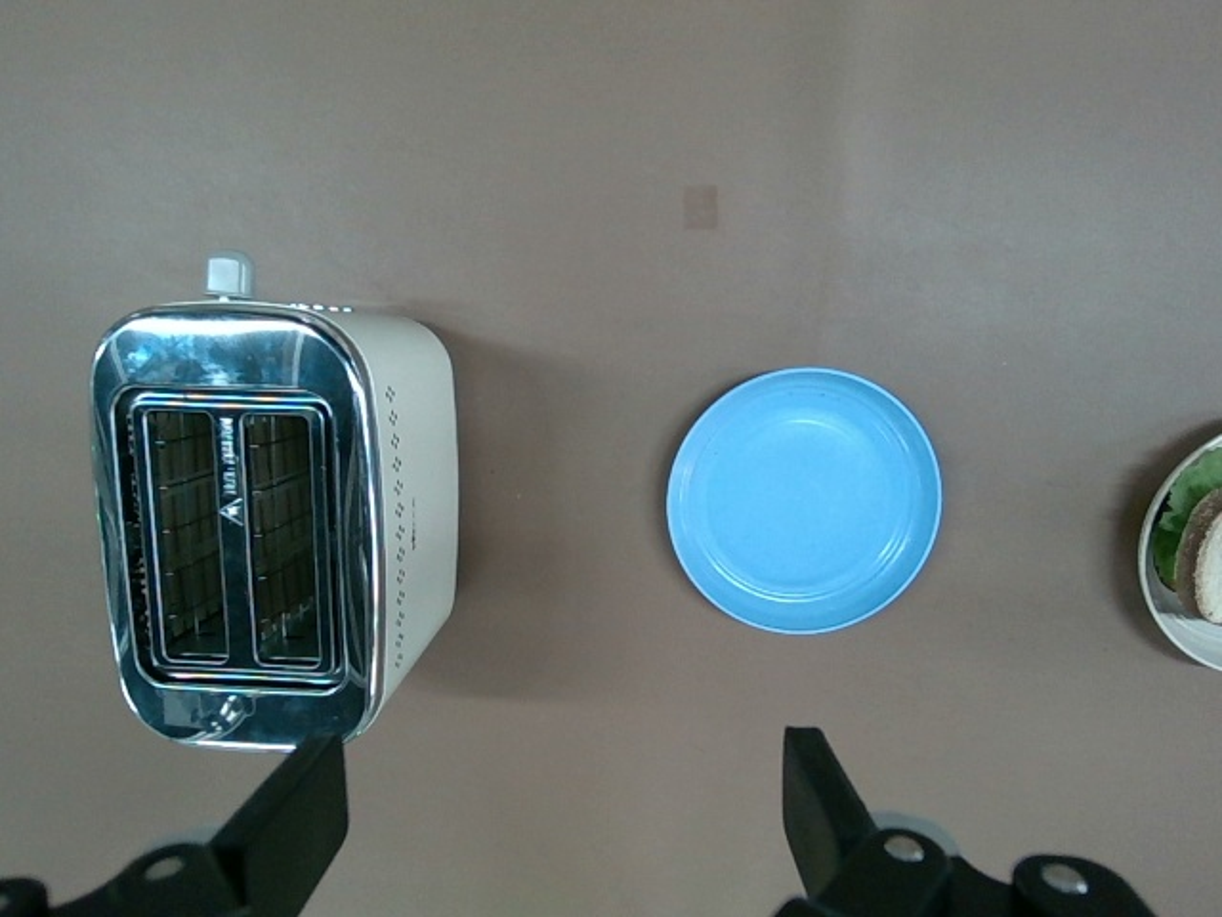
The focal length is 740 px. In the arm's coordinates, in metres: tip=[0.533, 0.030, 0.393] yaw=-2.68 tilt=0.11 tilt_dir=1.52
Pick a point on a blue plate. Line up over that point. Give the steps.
Blue plate: pixel (804, 497)
Going straight down, the gripper lands at: (633, 450)
Gap right in the picture ≈ 0.128 m
Gap up in the picture ≈ -0.036 m
Picture right, in the arm's axes = (cos(yaw), sin(yaw)) = (cos(-2.68), sin(-2.68)) = (-0.895, -0.445)
Picture up, in the arm's axes = (-sin(yaw), cos(yaw)) = (0.445, -0.895)
Move = gap right × picture right + gap up × picture up = 0.128 × (-0.895, -0.445) + (-0.036) × (0.445, -0.895) = (-0.131, -0.025) m
Goal = tip + move = (0.533, 0.030) + (-0.131, -0.025) = (0.402, 0.005) m
Length of the move = √((-0.131)² + (-0.025)²) = 0.133 m
Lined up to begin with (within 0.02 m)? 0.133 ≥ 0.02, so no
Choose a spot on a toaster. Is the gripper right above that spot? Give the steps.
Toaster: pixel (277, 444)
Going straight down, the gripper lands at: (633, 450)
Gap right in the picture ≈ -0.188 m
Gap up in the picture ≈ 0.032 m
Picture right, in the arm's axes = (cos(yaw), sin(yaw)) = (cos(-2.68), sin(-2.68)) = (-0.895, -0.445)
Picture up, in the arm's axes = (-sin(yaw), cos(yaw)) = (0.445, -0.895)
Move = gap right × picture right + gap up × picture up = -0.188 × (-0.895, -0.445) + 0.032 × (0.445, -0.895) = (0.182, 0.055) m
Goal = tip + move = (0.533, 0.030) + (0.182, 0.055) = (0.715, 0.085) m
Length of the move = √(0.182² + 0.055²) = 0.190 m
Lined up (within 0.02 m)? 0.190 ≥ 0.02, so no
